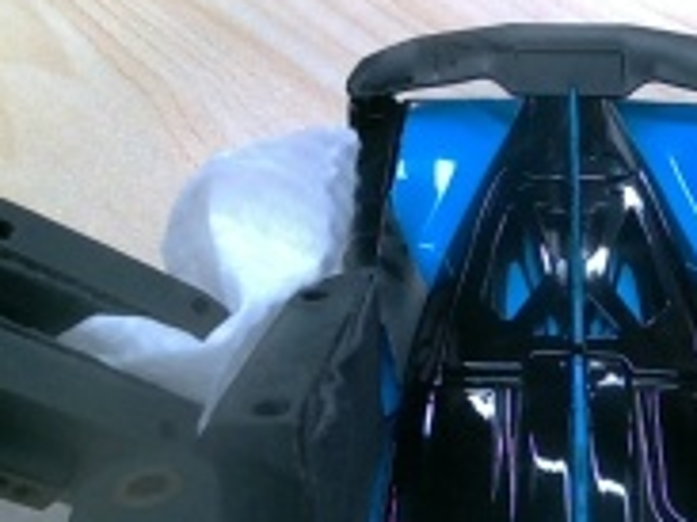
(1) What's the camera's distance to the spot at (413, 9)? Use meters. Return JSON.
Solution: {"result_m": 0.186}
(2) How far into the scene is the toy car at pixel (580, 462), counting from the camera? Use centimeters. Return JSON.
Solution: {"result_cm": 7.8}
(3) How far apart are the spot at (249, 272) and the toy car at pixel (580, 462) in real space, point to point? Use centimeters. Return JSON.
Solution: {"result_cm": 4.9}
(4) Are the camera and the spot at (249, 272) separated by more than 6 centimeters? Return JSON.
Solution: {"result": true}
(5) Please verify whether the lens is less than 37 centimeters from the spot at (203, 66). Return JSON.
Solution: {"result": true}
